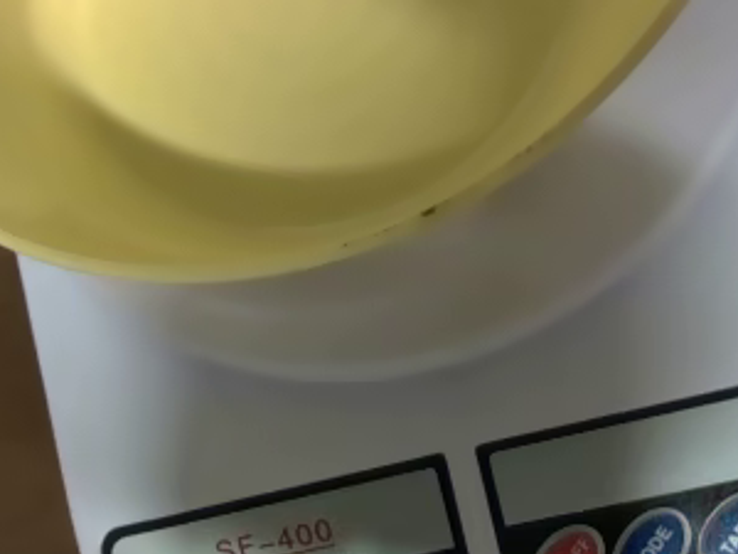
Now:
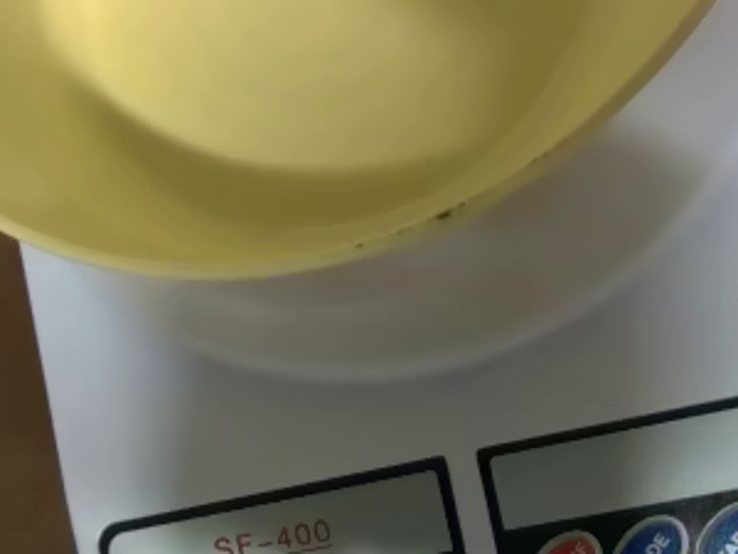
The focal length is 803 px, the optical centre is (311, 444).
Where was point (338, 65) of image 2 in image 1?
[327, 65]
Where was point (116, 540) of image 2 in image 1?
[119, 544]
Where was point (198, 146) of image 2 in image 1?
[189, 150]
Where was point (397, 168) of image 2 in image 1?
[388, 167]
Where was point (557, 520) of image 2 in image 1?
[558, 515]
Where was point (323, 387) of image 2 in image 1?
[321, 388]
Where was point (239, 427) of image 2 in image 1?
[239, 429]
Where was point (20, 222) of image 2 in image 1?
[11, 231]
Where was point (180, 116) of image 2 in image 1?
[171, 121]
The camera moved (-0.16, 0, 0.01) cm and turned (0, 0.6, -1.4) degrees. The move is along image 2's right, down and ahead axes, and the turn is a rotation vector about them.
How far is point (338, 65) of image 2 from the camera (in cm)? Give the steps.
In image 1: (327, 65)
Lens distortion: small
With the camera's turn undone = (327, 65) rotated by (0, -0.6, 1.4) degrees = (328, 65)
Parallax in x = 328 - 338 = -10 px
Pixels from centre = 328 - 311 = 17 px
Depth = (focal length × move right - pixels from centre × move ahead) / parallax = (803 × (-0.16) - 17 × 0.01) / (-10) = (-128.48 - 0.17) / (-10) = -128.65 / (-10) = 12.9 cm
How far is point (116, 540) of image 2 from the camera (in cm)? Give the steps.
In image 1: (119, 544)
Lens distortion: small
With the camera's turn undone = (119, 544) rotated by (0, -0.6, 1.4) degrees = (108, 539)
Parallax in x = 108 - 116 = -8 px, too small to triangulate
Estimated depth ≈ 15.4 cm
